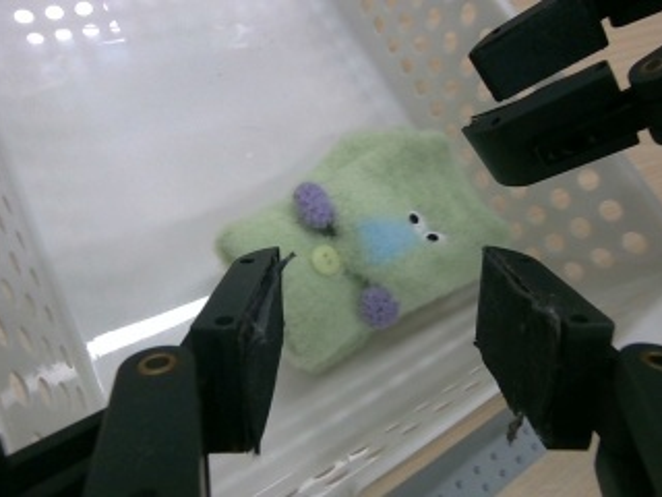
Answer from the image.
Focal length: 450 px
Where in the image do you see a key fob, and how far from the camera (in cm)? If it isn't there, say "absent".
absent
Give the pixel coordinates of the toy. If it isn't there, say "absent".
[375, 249]
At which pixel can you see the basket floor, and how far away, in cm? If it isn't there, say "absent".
[137, 135], 21 cm
